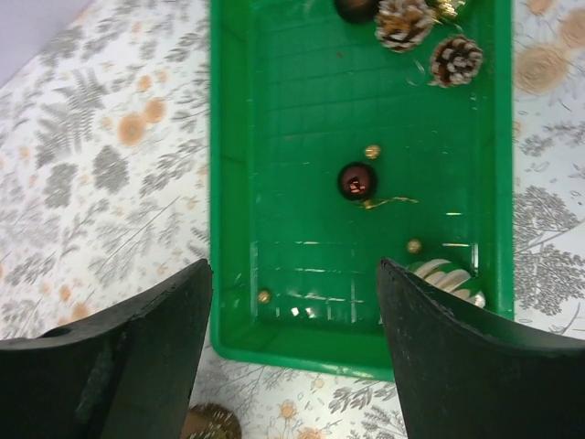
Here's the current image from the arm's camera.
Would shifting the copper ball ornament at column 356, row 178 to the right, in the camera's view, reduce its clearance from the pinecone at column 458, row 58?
Yes
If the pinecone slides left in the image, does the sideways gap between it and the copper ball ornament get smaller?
Yes
